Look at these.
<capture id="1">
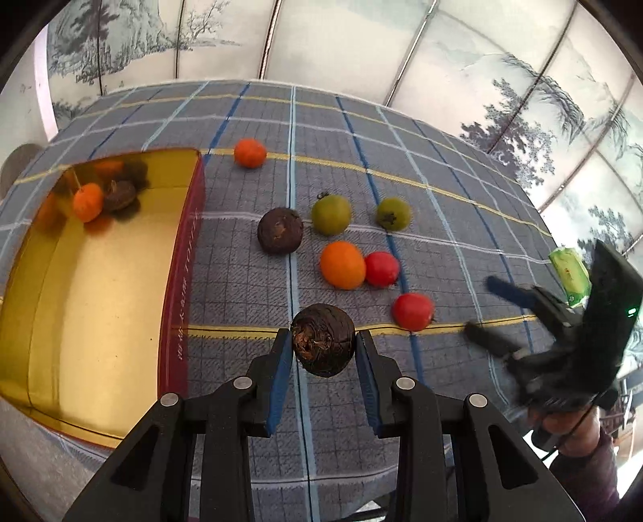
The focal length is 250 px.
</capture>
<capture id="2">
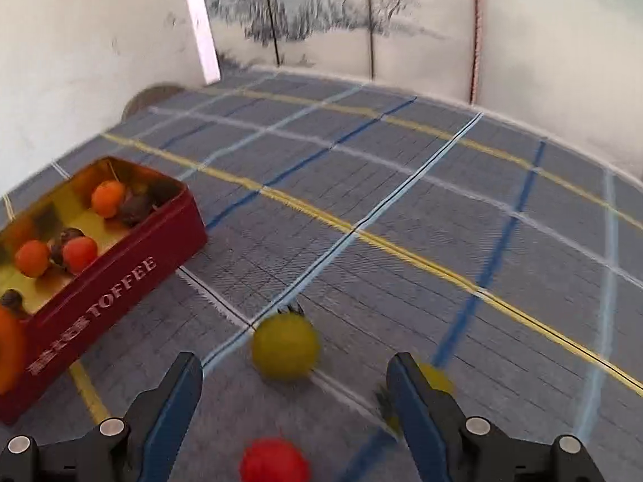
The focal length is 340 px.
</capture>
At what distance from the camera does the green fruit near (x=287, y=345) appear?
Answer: Approx. 6.4 inches
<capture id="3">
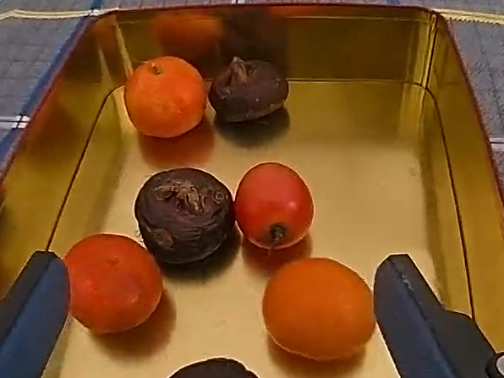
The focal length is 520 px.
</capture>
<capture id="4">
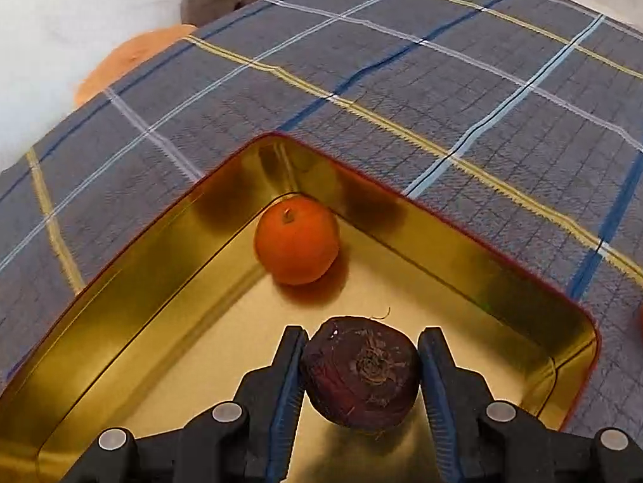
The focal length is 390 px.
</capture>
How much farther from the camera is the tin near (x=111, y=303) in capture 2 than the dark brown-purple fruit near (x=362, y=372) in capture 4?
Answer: 4.5 inches
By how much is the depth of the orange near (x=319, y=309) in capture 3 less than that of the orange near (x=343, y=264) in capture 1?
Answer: 1.2 inches
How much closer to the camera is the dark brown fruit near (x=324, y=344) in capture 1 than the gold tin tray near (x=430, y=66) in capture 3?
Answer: 5.4 inches
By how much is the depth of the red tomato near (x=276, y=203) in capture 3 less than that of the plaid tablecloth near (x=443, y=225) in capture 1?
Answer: 4.2 inches
